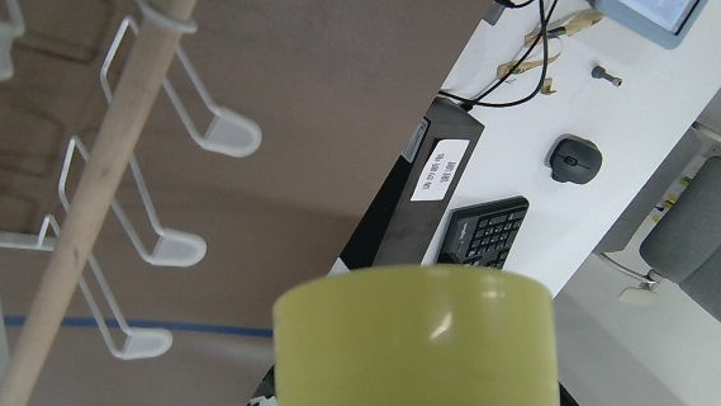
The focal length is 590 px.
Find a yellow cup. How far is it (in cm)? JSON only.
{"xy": [418, 371], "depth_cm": 10.8}
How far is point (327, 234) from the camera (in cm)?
56.5
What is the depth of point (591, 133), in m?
0.878
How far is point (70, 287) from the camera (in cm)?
24.3
